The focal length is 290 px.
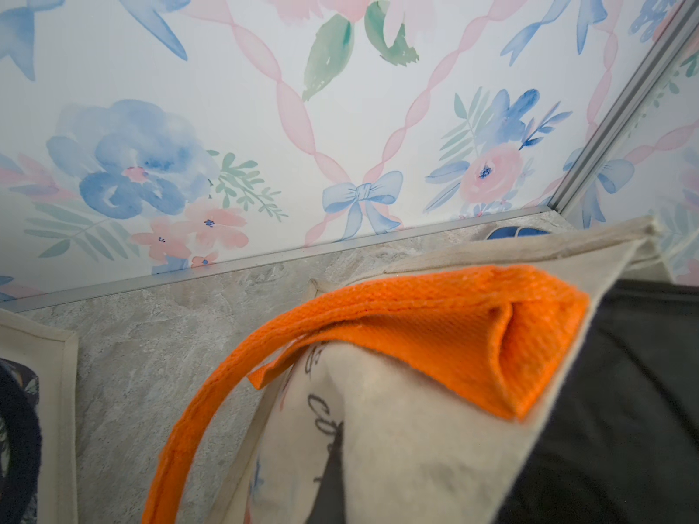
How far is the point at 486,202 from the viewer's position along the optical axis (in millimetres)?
604

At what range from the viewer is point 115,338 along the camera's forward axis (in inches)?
14.18

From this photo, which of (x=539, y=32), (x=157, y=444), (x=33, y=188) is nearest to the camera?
(x=157, y=444)

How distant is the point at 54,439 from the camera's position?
28.4cm

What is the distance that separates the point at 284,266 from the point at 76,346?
0.838ft

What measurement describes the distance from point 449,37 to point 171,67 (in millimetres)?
322

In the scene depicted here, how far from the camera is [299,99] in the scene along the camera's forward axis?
1.175ft

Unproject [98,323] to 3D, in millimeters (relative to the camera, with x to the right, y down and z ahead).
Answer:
(-312, 72, 371)

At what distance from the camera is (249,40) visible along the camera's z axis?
307 millimetres

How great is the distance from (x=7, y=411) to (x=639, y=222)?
334 mm

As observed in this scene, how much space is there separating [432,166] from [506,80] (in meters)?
0.152

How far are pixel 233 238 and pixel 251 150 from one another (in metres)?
0.134

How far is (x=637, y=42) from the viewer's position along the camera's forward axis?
47.3 centimetres

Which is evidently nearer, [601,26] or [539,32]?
[539,32]

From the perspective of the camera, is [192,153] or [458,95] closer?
[192,153]

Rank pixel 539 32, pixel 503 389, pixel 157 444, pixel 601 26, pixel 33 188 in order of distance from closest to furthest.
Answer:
pixel 503 389, pixel 157 444, pixel 33 188, pixel 539 32, pixel 601 26

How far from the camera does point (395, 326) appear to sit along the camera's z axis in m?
0.089

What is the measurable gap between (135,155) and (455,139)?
1.445ft

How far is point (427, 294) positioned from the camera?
82mm

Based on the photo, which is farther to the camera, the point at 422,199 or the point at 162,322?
the point at 422,199

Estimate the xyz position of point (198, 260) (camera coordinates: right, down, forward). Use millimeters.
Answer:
(-230, -1, 453)

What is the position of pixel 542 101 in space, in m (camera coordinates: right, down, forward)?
(0.321, -0.250, 0.485)

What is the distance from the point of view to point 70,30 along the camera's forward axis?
0.261 meters
